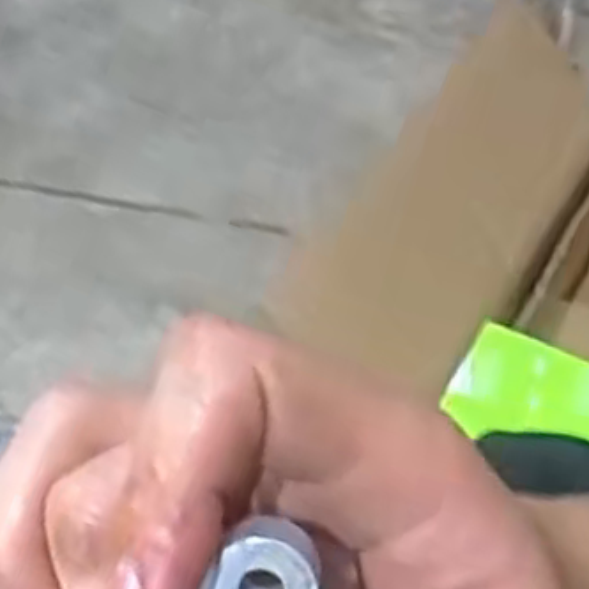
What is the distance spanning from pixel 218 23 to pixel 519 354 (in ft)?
2.782

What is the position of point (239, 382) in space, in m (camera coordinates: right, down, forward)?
(-0.008, 0.013, 0.161)

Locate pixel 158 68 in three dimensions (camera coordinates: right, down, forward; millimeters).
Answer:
(-172, -285, 1398)

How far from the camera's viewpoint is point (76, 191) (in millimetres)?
1222

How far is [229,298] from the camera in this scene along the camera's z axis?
3.639 feet

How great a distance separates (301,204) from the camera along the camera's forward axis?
48.31 inches

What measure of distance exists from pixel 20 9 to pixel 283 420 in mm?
1474

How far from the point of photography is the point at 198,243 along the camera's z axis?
1.166m

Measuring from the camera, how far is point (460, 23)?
1498 millimetres

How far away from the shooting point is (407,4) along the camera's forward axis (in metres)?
1.530

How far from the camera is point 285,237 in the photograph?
3.871 ft

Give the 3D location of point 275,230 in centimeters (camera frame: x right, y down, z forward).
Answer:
(-2.2, -6.8, 119.4)

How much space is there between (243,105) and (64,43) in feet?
0.856

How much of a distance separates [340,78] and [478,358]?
2.268 feet

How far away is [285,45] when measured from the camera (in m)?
1.443

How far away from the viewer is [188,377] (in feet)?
0.527
